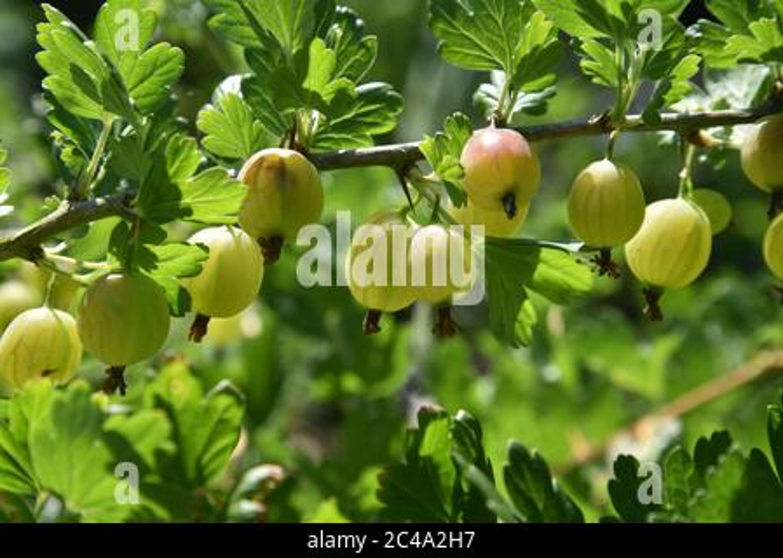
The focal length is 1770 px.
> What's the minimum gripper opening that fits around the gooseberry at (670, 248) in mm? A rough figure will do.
15 mm
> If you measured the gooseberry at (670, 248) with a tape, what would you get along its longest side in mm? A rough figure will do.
23 mm
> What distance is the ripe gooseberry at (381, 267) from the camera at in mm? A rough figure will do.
327 mm
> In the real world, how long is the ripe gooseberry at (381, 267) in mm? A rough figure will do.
22 mm
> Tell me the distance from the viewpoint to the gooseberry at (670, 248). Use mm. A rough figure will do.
333 mm
